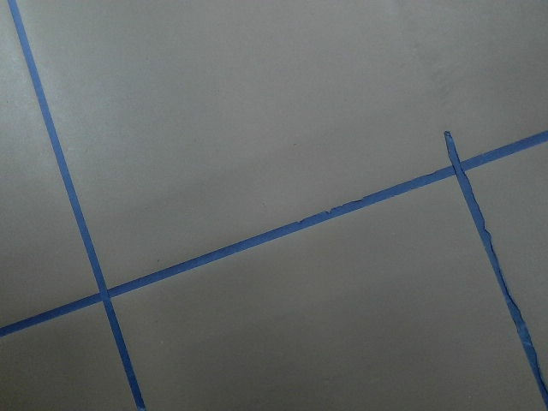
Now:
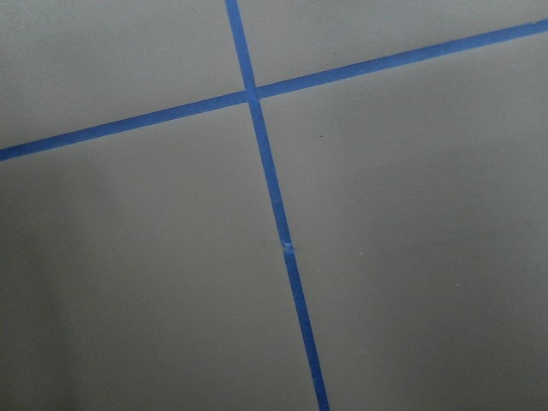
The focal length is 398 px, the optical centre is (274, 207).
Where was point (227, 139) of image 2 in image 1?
[91, 330]
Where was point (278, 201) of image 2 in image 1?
[132, 375]
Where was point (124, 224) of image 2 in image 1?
[25, 400]
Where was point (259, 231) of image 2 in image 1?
[120, 400]
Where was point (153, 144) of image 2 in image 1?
[41, 337]
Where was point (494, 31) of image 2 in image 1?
[271, 230]
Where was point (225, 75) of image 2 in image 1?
[86, 283]
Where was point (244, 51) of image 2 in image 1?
[97, 265]
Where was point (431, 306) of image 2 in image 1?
out of view
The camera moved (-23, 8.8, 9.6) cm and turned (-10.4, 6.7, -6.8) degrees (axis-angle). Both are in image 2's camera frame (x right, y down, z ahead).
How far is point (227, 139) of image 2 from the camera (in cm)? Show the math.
In image 1: (91, 330)
Lens distortion: small
Corrected for the turn = (91, 330) rotated by (10.4, -6.7, 6.8) degrees = (29, 234)
Disparity in x = 29 - 227 = -198 px
Pixels from centre = 29 - 274 = -245 px
Depth = (focal length * move right - pixels from centre * move ahead) / disparity = (398 * (-23) - (-245) * 9.6) / (-198) = (-9154 - (-2352)) / (-198) = -6802 / (-198) = 34.4 cm
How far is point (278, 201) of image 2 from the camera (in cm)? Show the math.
In image 1: (132, 375)
Lens distortion: small
Corrected for the turn = (132, 375) rotated by (10.4, -6.7, 6.8) degrees = (72, 281)
Disparity in x = 72 - 278 = -206 px
Pixels from centre = 72 - 274 = -202 px
Depth = (focal length * move right - pixels from centre * move ahead) / disparity = (398 * (-23) - (-202) * 9.6) / (-206) = (-9154 - (-1939.2)) / (-206) = -7214.8 / (-206) = 35.0 cm
